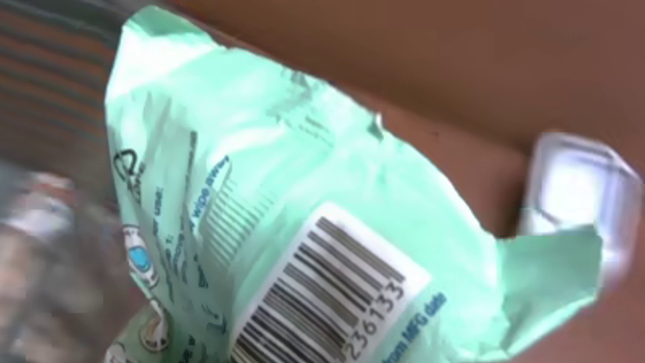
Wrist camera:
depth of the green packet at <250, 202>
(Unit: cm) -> Close to 7.4 cm.
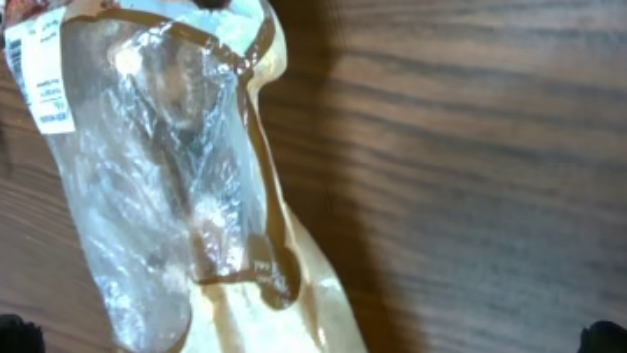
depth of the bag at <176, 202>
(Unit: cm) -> Close to 17.7 cm.
